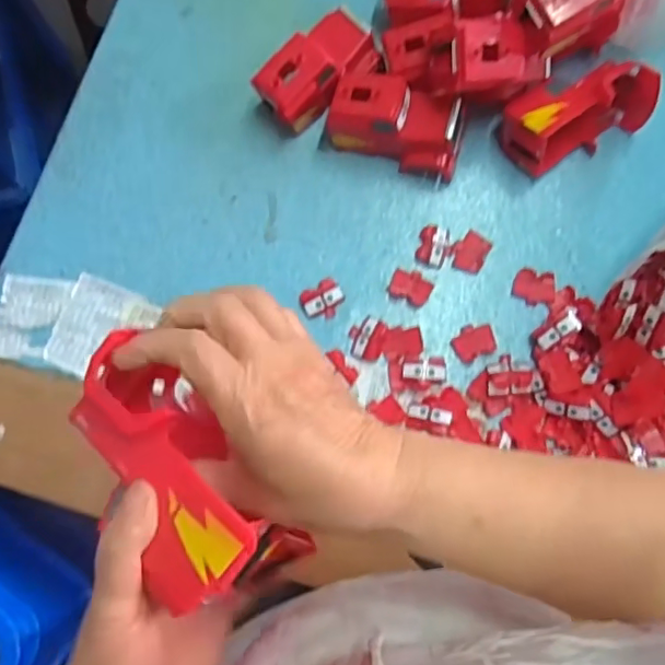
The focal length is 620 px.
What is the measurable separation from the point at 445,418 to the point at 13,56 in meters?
1.00

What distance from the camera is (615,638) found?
0.21 meters

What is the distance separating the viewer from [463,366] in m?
0.55

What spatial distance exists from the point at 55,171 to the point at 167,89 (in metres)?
0.14

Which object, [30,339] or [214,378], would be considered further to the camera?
[30,339]

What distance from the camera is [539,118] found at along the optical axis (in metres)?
0.54

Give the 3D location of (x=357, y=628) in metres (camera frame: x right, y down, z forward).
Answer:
(0.013, 0.161, 0.335)

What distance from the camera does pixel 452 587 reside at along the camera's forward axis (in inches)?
14.08

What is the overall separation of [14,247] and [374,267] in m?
0.34

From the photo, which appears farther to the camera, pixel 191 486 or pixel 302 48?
pixel 302 48

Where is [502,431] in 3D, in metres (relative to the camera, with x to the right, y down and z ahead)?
(0.147, 0.086, 0.533)

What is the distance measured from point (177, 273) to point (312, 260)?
0.13 m

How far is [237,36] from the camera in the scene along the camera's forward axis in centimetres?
63.4

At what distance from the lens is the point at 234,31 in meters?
0.64

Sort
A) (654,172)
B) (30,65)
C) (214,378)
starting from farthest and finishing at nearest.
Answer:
(30,65), (654,172), (214,378)

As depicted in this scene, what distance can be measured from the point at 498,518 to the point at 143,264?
41.6 centimetres

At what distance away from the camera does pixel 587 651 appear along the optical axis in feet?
0.69

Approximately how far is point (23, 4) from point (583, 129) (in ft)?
3.59

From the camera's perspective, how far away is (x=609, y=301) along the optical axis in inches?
19.80

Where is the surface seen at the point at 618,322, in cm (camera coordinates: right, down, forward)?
(23.2, -0.8, 49.9)

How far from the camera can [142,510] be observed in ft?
0.88

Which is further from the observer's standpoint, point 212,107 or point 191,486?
point 212,107

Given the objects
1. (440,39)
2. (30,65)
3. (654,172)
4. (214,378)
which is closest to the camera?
(214,378)
